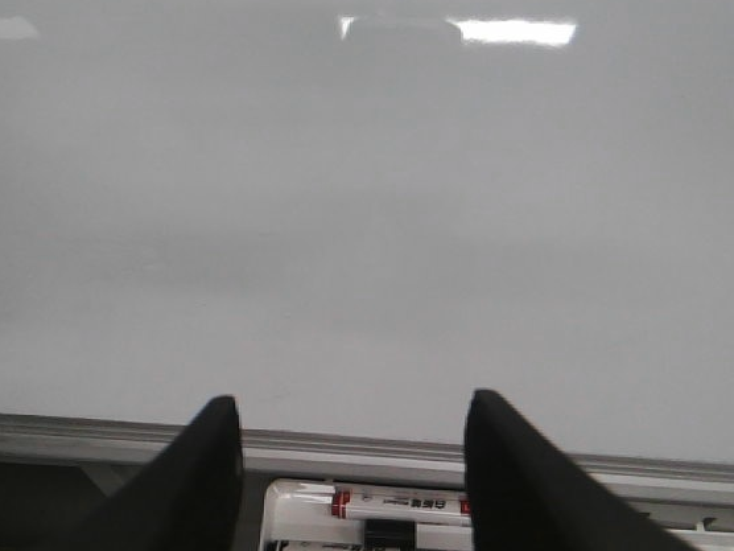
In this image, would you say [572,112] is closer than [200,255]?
Yes

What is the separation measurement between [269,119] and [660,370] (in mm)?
179

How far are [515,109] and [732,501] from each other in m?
0.185

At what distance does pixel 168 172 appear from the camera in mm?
242

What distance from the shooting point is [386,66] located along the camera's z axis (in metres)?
0.219

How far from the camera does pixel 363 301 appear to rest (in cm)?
25.6

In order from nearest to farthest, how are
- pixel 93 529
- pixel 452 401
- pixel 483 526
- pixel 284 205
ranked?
pixel 93 529
pixel 483 526
pixel 284 205
pixel 452 401

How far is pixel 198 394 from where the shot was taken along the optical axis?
0.921 feet

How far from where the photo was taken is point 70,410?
0.289 m

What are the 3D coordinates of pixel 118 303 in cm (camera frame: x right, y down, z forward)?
(-10.2, 1.1, 26.6)

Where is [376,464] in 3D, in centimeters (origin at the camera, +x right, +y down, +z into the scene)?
(0.4, 8.1, 27.9)

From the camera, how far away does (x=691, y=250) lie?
237 millimetres

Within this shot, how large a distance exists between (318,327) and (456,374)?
6.0 centimetres

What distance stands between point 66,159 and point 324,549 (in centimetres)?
28.3

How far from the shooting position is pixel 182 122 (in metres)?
0.234

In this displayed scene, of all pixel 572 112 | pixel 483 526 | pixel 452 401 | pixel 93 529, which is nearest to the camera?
pixel 93 529

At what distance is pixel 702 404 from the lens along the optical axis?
263 millimetres

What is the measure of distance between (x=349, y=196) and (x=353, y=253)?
0.023 meters

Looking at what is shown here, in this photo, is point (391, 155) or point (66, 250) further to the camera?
point (66, 250)

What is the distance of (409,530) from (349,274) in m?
0.228

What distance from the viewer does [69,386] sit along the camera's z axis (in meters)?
0.284

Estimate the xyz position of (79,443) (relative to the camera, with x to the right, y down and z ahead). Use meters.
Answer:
(-0.128, 0.074, 0.289)

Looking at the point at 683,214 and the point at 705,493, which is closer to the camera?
the point at 683,214
